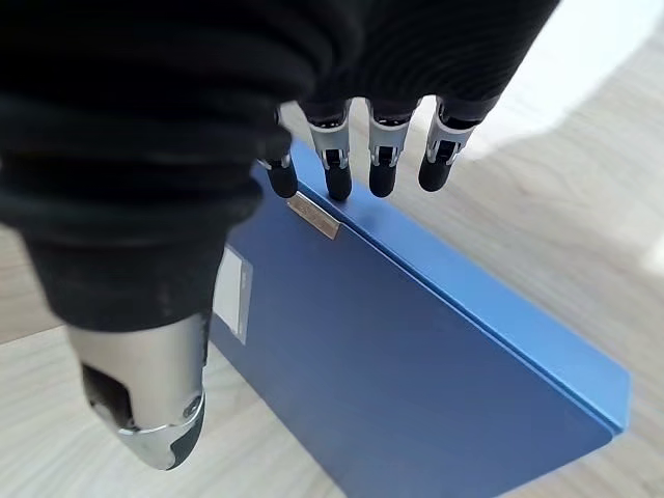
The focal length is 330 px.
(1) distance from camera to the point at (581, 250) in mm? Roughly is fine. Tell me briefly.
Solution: The point at (581, 250) sits about 195mm away.
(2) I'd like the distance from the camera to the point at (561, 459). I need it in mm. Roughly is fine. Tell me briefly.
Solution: The depth is 126mm.
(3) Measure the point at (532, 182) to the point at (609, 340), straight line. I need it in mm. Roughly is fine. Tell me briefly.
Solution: ~107mm
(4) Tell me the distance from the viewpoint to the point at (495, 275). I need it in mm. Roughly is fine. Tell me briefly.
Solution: The camera is 226mm from the point at (495, 275).
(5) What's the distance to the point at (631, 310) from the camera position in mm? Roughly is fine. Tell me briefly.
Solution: Looks like 188mm.
